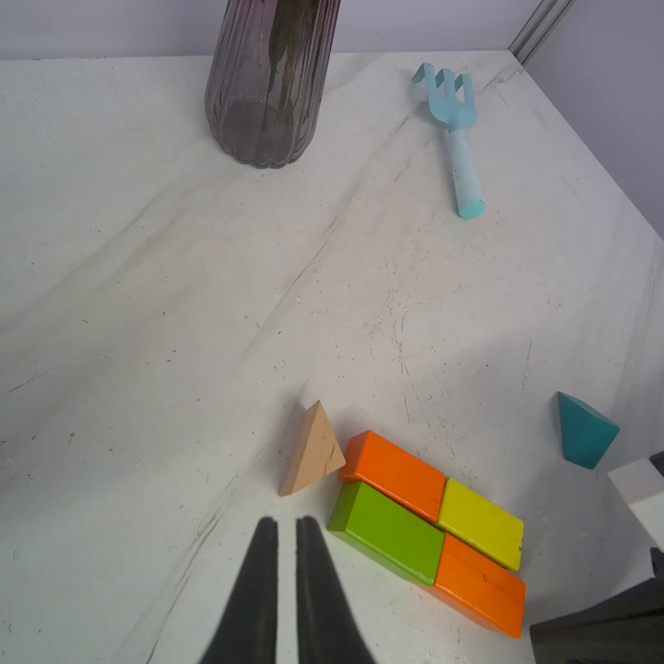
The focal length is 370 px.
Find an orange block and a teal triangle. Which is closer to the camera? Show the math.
Orange block: pixel (380, 464), depth: about 23.6 cm
Teal triangle: pixel (586, 430), depth: about 30.7 cm
Comparison: 23.6 < 30.7
Answer: orange block
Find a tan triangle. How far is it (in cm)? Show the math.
Pixel: (317, 457)
Edge pixels: (295, 446), (345, 462)
Apparent span = sqrt((345 - 295)^2 + (462 - 446)^2) = 52 px
Real span: about 3.2 cm
Depth = focal length * real span / apparent span = 370 * 3.2 / 52 = 22.8 cm
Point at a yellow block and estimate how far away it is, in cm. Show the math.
Pixel: (468, 517)
Edge pixels: (442, 500), (521, 548)
Apparent span = sqrt((521 - 442)^2 + (548 - 500)^2) = 92 px
Real span: about 6.0 cm
Depth = focal length * real span / apparent span = 370 * 6.0 / 92 = 24.1 cm
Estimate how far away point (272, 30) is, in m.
0.260
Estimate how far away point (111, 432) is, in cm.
22.8
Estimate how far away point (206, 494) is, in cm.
23.0
